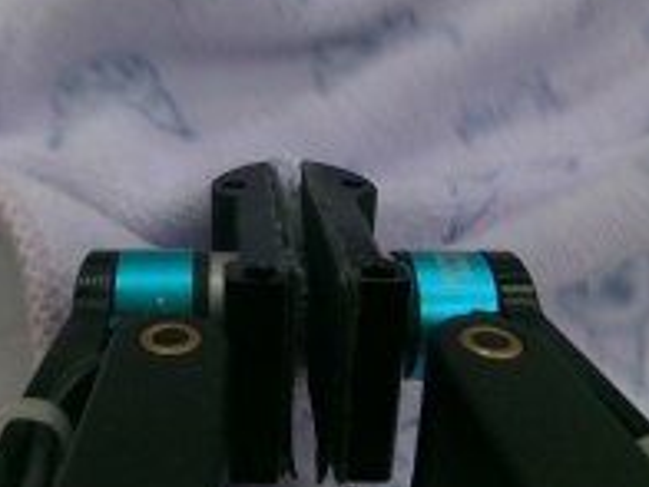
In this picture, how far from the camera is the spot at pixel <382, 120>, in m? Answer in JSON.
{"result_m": 0.125}

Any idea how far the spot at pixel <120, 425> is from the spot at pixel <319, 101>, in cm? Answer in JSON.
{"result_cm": 8.0}

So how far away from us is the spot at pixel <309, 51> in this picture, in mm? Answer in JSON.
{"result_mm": 131}

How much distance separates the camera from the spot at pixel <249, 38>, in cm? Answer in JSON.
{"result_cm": 12.7}

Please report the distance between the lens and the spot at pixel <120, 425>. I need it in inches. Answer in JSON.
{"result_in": 2.3}

